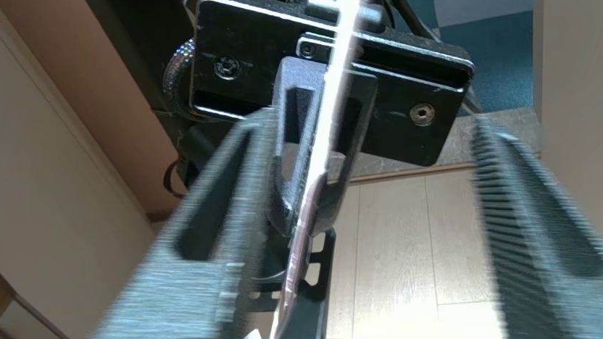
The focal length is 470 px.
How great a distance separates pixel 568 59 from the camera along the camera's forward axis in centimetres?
80.9

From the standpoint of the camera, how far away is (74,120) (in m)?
1.227

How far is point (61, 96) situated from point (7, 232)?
1.201 ft

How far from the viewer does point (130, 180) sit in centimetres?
141.3

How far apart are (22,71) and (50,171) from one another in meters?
0.240

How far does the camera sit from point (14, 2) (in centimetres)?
105.9

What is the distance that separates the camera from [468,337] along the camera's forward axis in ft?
3.212

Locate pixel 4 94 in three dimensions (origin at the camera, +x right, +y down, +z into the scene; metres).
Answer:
(-0.652, -0.165, 1.047)

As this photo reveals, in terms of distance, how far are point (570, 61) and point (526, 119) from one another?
496 millimetres

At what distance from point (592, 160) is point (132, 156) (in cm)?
114.9

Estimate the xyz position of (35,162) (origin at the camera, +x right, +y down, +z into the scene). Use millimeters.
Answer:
(-613, -16, 1103)

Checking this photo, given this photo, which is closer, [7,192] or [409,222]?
[7,192]

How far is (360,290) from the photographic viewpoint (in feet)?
3.877

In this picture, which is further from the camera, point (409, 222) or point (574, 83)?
point (409, 222)

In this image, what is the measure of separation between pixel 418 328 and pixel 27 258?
0.878 m

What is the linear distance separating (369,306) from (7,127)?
0.919 metres

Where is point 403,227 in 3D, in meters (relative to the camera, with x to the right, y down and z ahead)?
(0.279, 0.160, 1.278)

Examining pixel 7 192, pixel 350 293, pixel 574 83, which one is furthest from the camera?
pixel 350 293

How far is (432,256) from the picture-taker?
1.166 m

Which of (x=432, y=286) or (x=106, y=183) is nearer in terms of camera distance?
(x=432, y=286)

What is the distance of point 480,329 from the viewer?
0.980 metres

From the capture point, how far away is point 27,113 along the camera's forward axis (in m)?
1.098

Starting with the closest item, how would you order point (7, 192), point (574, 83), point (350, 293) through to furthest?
point (574, 83), point (7, 192), point (350, 293)
